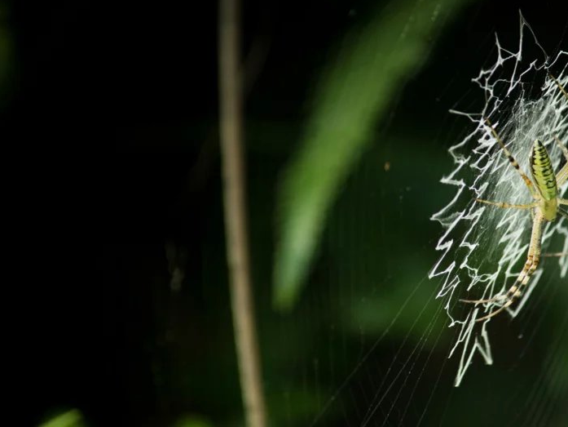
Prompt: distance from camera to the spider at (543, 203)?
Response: ~16.1 cm

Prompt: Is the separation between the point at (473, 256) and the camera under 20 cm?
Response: Yes

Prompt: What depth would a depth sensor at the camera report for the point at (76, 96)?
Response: ~17.0 cm

